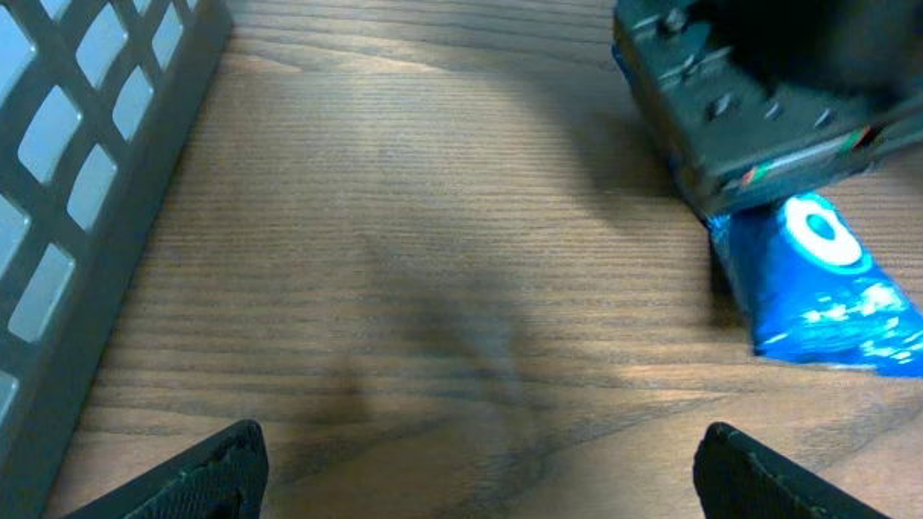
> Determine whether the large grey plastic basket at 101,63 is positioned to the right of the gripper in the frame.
Nope.
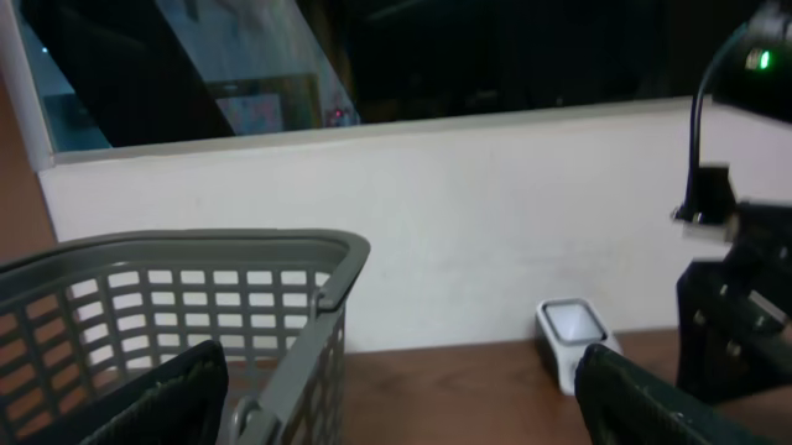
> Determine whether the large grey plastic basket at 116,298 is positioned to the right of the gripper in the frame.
Nope.
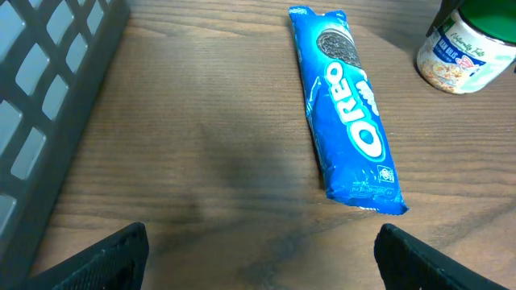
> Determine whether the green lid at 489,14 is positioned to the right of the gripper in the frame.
Yep.
